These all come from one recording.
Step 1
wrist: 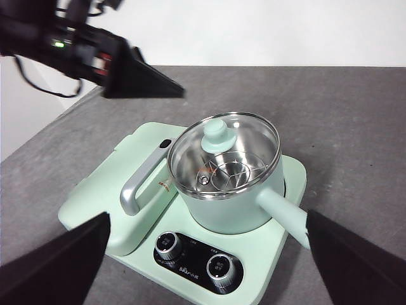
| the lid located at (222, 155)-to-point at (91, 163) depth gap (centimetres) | 30 |
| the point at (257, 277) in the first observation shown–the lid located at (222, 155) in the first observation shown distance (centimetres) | 16 |
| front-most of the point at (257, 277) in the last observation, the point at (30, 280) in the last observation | point at (30, 280) in the last observation |
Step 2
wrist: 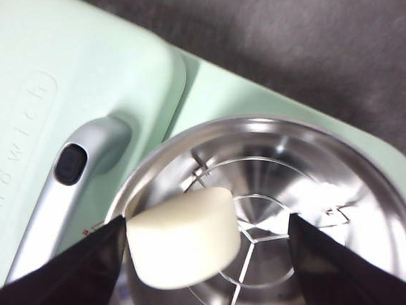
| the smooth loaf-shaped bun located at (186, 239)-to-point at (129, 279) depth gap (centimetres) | 2 |
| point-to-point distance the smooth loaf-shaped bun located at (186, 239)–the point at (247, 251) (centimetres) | 8 |
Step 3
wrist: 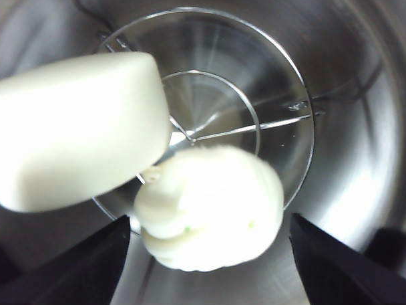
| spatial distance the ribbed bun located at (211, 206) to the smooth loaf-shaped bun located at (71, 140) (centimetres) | 5 |
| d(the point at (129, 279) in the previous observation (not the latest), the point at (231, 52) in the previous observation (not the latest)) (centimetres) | 20 |
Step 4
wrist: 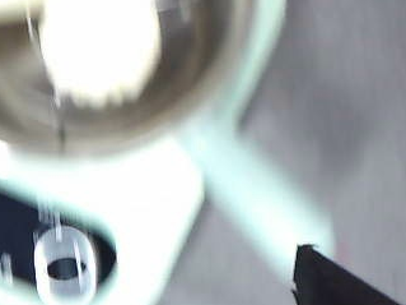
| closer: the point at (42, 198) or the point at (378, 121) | point at (42, 198) |
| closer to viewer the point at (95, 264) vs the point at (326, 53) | point at (95, 264) |
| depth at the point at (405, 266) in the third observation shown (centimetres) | 11 |
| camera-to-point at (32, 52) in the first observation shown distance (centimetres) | 30 |
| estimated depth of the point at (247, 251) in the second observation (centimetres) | 22 |
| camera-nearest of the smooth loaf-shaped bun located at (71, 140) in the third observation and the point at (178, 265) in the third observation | smooth loaf-shaped bun located at (71, 140) in the third observation |
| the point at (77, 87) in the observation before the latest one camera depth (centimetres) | 9 |
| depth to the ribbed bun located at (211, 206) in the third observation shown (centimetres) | 11 |
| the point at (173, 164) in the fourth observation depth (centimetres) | 32 |
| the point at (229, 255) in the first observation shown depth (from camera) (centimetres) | 36 |
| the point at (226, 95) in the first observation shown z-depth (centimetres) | 75 |
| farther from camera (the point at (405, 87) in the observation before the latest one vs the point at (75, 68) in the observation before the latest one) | point at (405, 87) in the observation before the latest one |
